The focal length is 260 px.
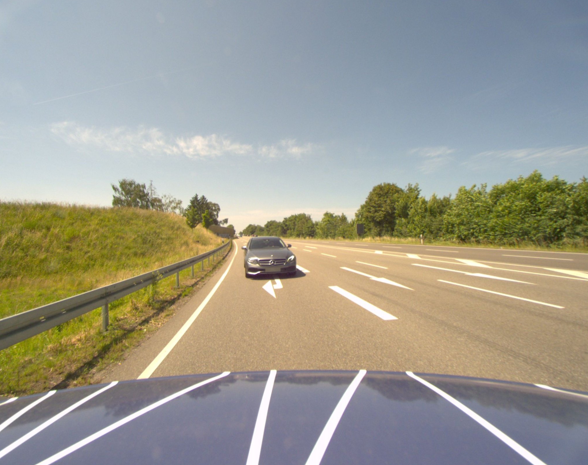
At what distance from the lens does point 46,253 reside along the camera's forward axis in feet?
67.6

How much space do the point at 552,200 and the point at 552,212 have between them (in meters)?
1.50

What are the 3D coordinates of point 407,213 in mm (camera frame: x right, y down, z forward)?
(15266, -2506, 37611)

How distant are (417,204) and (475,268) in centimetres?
2675

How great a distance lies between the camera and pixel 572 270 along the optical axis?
10.6m

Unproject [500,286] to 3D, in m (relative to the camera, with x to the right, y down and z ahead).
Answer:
(5.85, 1.55, 8.05)

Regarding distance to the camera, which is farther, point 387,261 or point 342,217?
point 342,217

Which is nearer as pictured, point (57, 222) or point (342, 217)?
point (57, 222)

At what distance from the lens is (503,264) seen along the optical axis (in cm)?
1256

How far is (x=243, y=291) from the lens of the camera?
25.5ft

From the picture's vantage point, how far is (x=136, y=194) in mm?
69624

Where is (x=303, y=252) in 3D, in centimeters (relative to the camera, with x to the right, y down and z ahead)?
(66, 173, 2293)

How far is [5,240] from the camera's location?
19.3m

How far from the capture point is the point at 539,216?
72.2 feet

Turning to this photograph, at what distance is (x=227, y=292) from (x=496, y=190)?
2638 centimetres

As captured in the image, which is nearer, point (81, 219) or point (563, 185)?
point (563, 185)

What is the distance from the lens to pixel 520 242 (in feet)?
75.9

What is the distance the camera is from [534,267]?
11682mm

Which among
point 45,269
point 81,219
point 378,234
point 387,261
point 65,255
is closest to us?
point 387,261

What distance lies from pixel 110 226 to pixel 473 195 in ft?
124

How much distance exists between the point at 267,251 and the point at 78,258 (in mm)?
20710

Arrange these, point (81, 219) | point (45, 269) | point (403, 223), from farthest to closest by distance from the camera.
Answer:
point (403, 223), point (81, 219), point (45, 269)

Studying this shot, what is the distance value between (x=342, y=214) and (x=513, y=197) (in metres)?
41.7
